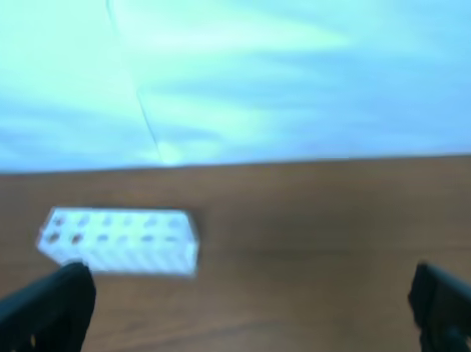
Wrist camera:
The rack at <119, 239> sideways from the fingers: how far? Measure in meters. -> From here, 0.176m left.
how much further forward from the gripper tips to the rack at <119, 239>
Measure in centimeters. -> Around 21.2cm forward.
